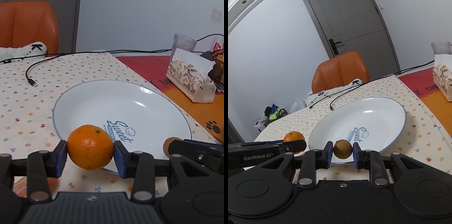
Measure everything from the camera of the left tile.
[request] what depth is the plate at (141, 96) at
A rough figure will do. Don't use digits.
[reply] Three hundred thirty-one millimetres.
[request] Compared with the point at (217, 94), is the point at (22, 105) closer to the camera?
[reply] Yes.
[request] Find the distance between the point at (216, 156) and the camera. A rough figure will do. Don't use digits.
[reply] One hundred seventeen millimetres.
